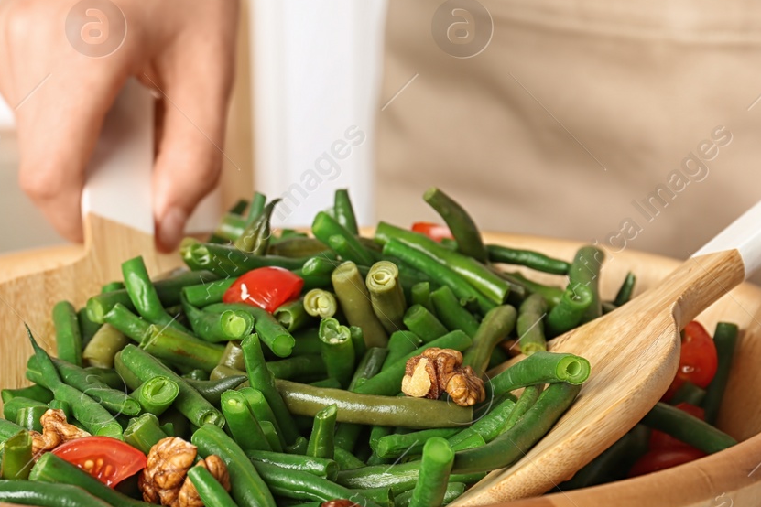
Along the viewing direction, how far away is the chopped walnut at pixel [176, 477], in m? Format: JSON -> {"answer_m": 0.55}
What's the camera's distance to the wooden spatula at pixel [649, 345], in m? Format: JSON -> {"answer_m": 0.58}
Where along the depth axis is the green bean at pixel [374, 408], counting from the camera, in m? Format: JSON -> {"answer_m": 0.58}
